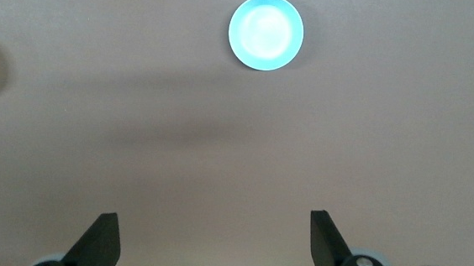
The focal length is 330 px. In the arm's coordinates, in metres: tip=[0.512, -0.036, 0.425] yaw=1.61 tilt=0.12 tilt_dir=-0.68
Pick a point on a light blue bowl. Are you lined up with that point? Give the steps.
Light blue bowl: pixel (266, 26)
Where the gripper would land: (246, 82)
Gap right in the image: about 0.034 m
Gap up in the image: about 0.099 m
Image right, in the arm's axes = (cos(yaw), sin(yaw)) = (cos(1.61), sin(1.61)) = (-0.039, 0.999)
Image up, in the arm's axes = (-sin(yaw), cos(yaw)) = (-0.999, -0.039)
Move = gap right * image right + gap up * image up = 0.034 * (-0.039, 0.999) + 0.099 * (-0.999, -0.039) = (-0.100, 0.030) m
New position = tip + move = (0.512, -0.036) + (-0.100, 0.030) = (0.412, -0.006) m
Distance to move = sqrt((-0.100)^2 + 0.030^2) = 0.104 m
Lined up (within 0.02 m)? 0.104 >= 0.02, so no
